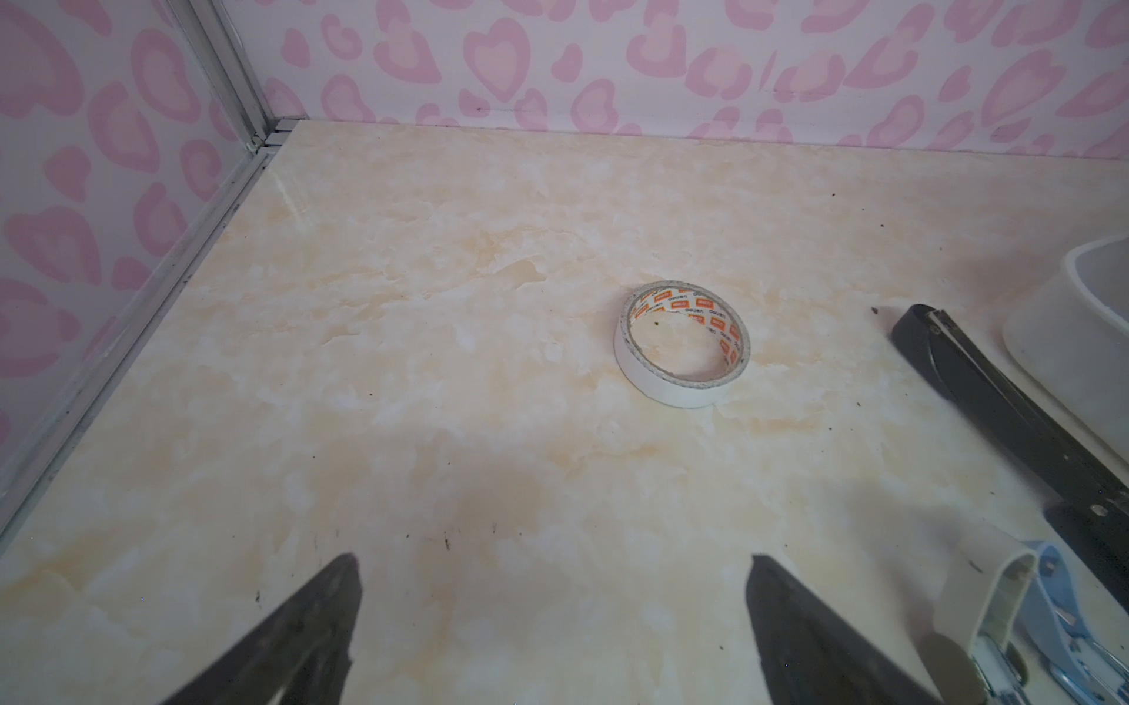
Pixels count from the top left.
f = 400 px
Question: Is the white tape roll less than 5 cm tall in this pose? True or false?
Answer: true

